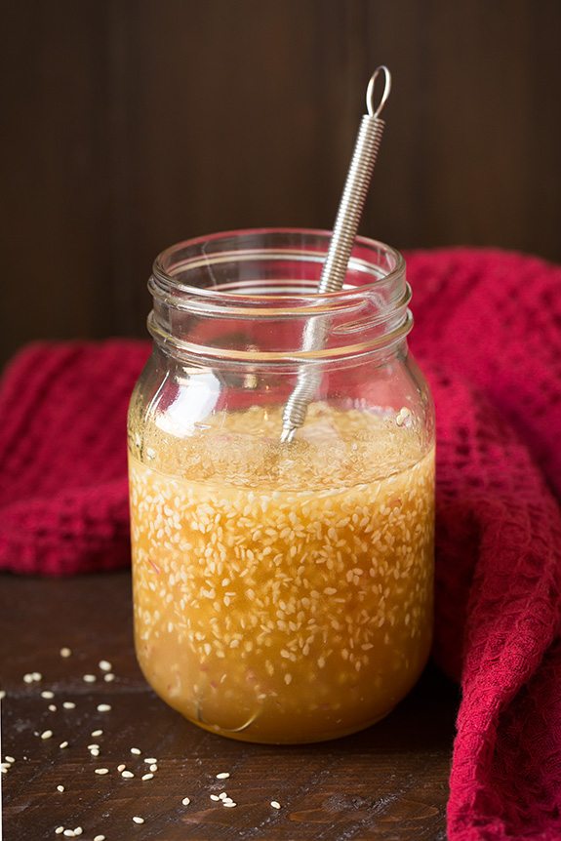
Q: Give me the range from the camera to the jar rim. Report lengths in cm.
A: 52.0 centimeters
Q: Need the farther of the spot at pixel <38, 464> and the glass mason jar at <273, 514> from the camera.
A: the spot at pixel <38, 464>
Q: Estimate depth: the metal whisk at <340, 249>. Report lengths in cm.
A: 47.7 centimeters
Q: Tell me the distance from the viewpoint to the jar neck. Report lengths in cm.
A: 45.7 centimeters
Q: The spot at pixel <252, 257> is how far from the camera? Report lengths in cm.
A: 52.0 centimeters
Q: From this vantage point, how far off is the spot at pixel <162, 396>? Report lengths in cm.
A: 48.6 centimeters
